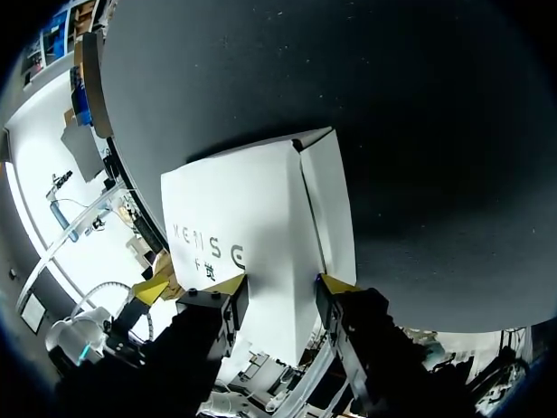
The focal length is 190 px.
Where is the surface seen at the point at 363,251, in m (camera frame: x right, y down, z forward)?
(0.066, 0.033, 0.136)

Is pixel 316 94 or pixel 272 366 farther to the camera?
pixel 272 366

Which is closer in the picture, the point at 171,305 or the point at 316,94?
the point at 316,94

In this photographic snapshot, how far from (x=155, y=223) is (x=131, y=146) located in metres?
0.96

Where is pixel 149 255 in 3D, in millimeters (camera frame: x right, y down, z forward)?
(-2068, 740, 2479)

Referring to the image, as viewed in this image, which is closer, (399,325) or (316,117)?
(316,117)

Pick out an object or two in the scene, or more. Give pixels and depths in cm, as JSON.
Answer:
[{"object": "box", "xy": [245, 232], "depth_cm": 10.7}]

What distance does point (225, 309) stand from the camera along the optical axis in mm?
72

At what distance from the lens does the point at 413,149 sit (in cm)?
7.6

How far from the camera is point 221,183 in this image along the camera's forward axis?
0.368ft

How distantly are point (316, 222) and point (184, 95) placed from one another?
0.17m

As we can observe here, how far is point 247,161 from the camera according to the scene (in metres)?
0.10

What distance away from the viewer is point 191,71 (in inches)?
4.98

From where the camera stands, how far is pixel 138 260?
254.6 cm

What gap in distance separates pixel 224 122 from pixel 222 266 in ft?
0.38

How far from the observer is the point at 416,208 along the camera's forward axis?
0.09m

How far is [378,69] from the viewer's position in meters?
0.06

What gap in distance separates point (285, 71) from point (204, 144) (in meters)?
0.12
